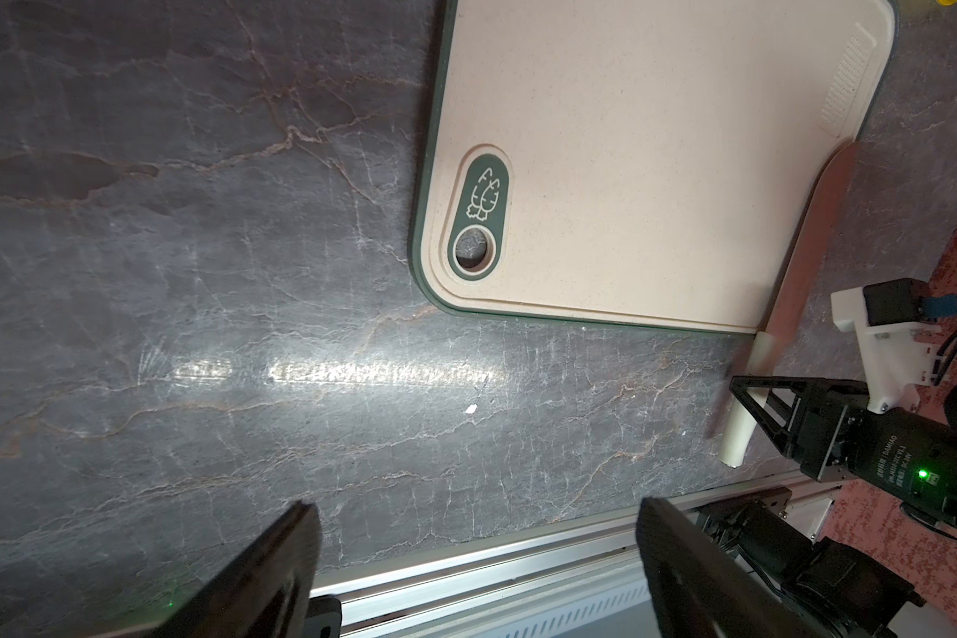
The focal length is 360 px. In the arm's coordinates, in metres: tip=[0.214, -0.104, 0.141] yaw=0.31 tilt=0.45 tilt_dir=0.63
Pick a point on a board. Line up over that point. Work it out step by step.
Board: at (636, 162)
Going straight down, the gripper lands at: (384, 335)
Gap right in the picture ~ 0.170 m
Gap up in the picture ~ 0.089 m
Picture right, in the arm's axes = (cos(yaw), sin(yaw)) = (cos(0.31), sin(0.31)) = (0.952, 0.305)
Picture up, in the arm's axes = (-sin(yaw), cos(yaw)) = (-0.305, 0.952)
Move = gap right * picture right + gap up * picture up = 0.170 * (0.952, 0.305) + 0.089 * (-0.305, 0.952) = (0.135, 0.137) m
Goal = tip + move = (0.214, -0.104) + (0.135, 0.137) = (0.349, 0.033) m
Distance to move = sqrt(0.135**2 + 0.137**2) = 0.192 m
Lined up already (within 0.02 m)? 0.192 >= 0.02, so no
